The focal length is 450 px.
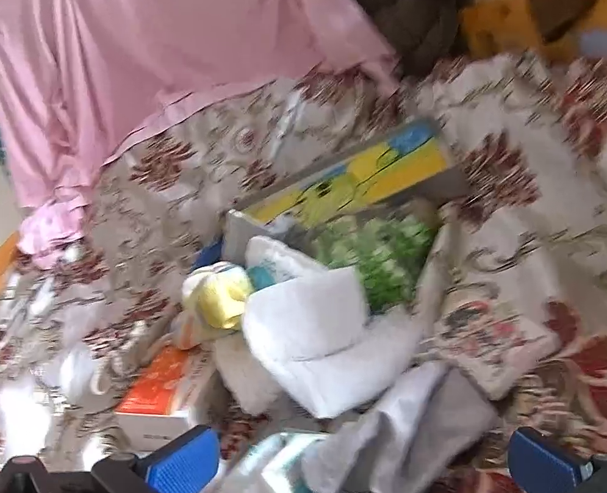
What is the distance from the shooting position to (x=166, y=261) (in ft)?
2.403

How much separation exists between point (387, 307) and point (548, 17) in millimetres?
459

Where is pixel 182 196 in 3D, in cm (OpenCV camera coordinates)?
(-21.9, -9.4, 80.2)

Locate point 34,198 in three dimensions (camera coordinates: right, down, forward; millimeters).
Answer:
(-824, -177, 1207)

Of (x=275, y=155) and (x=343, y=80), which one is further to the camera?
(x=343, y=80)

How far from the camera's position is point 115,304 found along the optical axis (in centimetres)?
66.3

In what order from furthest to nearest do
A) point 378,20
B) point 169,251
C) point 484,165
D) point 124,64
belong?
point 124,64 → point 378,20 → point 169,251 → point 484,165

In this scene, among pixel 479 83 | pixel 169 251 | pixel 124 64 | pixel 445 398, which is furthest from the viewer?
pixel 124 64

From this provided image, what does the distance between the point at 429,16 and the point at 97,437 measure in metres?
0.858

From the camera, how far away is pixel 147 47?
1.097 m

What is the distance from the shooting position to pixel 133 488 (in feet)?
0.239

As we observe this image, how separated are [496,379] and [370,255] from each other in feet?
0.572

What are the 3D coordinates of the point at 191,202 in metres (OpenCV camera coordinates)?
(-0.198, -0.080, 0.784)

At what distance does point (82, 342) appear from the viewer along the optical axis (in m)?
0.509

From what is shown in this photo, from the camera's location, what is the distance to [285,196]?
0.719 meters

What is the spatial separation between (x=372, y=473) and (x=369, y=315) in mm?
127

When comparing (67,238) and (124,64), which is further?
(124,64)

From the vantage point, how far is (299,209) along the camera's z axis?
2.180 ft

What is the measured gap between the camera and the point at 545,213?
363mm

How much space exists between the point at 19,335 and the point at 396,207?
54.2 centimetres

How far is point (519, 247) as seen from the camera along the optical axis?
340 mm

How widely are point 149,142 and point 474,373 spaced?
2.926 ft
